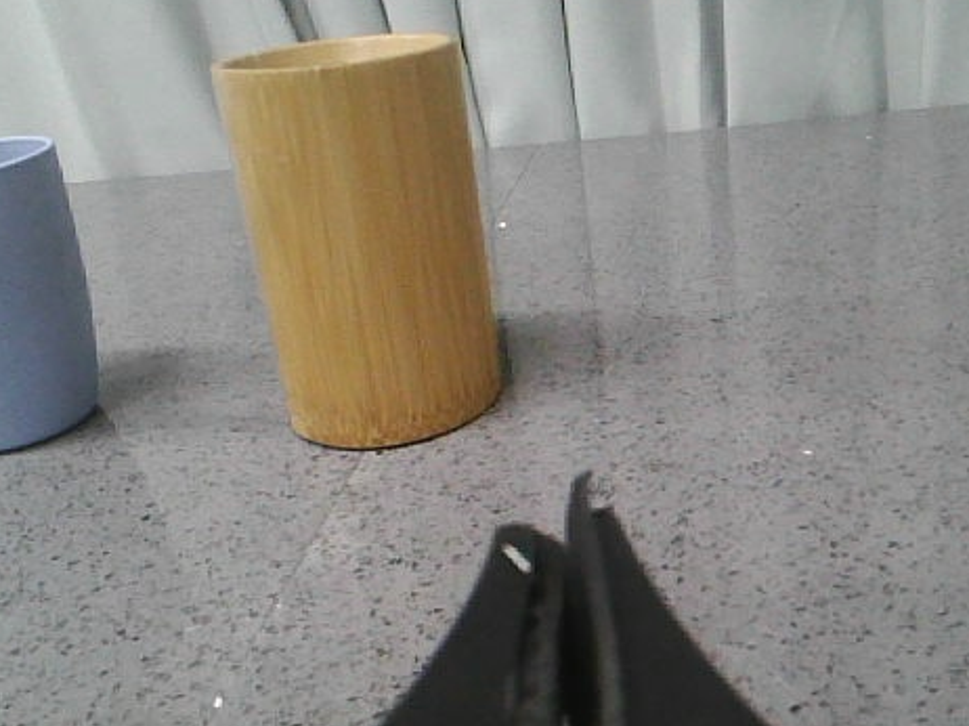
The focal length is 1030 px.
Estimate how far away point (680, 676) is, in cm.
8.0
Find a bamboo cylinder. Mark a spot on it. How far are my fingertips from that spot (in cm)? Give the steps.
Where the fingertips would meet: pixel (567, 599), depth ≈ 11.7 cm
Bamboo cylinder: pixel (349, 129), depth ≈ 31.7 cm
Ahead = object depth − fingertip depth = 31.7 − 11.7 = 20.0 cm
Right of the fingertips ≈ -6.2 cm
Down from the fingertips ≈ -8.9 cm
Straight-line distance = √(ahead² + right² + down²) = √(20.0² + (-6.2)² + (-8.9)²) = 22.8 cm
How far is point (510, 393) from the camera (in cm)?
38.7
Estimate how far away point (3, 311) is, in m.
0.37
